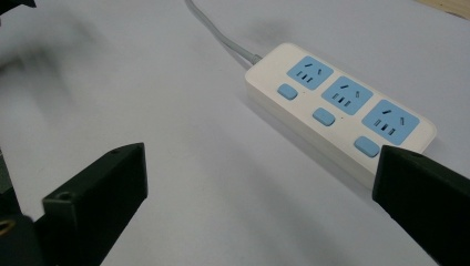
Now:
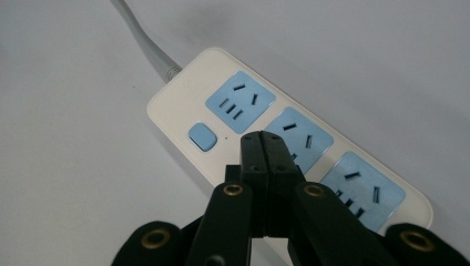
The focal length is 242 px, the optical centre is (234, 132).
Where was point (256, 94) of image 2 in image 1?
[320, 69]
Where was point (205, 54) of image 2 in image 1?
[282, 46]
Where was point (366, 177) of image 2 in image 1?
[395, 113]
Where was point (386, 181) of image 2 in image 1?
[407, 114]
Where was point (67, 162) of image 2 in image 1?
[173, 116]
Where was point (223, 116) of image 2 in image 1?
[300, 81]
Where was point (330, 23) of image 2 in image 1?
[359, 35]
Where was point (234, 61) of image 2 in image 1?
[303, 50]
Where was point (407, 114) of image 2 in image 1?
[415, 89]
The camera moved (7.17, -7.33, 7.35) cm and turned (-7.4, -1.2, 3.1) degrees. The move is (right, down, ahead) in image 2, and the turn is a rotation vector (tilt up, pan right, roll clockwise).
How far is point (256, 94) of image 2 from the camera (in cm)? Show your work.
Match in image 1: (320, 69)
Lens distortion: small
Without the rotation = (320, 69) rotated by (7.4, 1.2, -3.1) degrees = (325, 29)
Shift in x = 325 - 256 = 69 px
Pixels from centre = 325 - 234 = 91 px
Depth = (focal length × move right - pixels from centre × move ahead) / shift = (242 × 7.17 - 91 × 7.35) / 69 = (1735.14 - 668.85) / 69 = 1066.29 / 69 = 15.5 cm
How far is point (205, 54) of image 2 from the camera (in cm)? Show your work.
Match in image 1: (282, 46)
Lens distortion: small
Without the rotation = (282, 46) rotated by (7.4, 1.2, -3.1) degrees = (284, 6)
Shift in x = 284 - 205 = 79 px
Pixels from centre = 284 - 234 = 50 px
Depth = (focal length × move right - pixels from centre × move ahead) / shift = (242 × 7.17 - 50 × 7.35) / 79 = (1735.14 - 367.5) / 79 = 1367.64 / 79 = 17.3 cm
